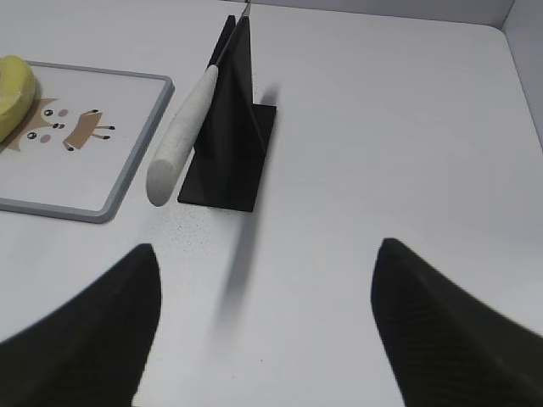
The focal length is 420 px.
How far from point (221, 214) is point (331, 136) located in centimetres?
16.1

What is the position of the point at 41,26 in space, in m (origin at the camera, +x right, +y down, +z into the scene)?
(-0.334, -0.234, 0.607)

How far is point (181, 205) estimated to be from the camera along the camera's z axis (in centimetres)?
42.3

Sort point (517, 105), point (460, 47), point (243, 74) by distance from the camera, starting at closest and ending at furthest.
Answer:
point (243, 74), point (517, 105), point (460, 47)

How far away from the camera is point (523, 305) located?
36.1 cm

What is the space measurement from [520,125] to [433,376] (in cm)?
49.8

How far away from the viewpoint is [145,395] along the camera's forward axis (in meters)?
0.316

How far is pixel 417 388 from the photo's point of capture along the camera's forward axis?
9.0cm

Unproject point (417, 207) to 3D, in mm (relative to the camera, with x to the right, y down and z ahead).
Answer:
(146, 19, 423)

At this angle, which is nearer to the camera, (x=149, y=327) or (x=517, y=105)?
(x=149, y=327)

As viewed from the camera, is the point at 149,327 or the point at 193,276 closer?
the point at 149,327

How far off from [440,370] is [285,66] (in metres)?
0.519

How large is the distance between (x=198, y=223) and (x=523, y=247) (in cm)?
31.0

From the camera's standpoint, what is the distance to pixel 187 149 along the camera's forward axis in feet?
0.917

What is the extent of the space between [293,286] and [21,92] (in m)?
0.376

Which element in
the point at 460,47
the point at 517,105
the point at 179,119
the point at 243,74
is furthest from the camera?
the point at 460,47

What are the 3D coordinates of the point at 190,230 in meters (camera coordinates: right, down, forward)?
(-0.080, 0.041, 0.405)

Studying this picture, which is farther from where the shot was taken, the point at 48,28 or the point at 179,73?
the point at 48,28

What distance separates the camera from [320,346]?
339mm

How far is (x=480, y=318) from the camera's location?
78mm

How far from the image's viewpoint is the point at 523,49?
21.73 inches

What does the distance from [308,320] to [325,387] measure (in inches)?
2.09

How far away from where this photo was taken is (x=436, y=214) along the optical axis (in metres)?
0.418
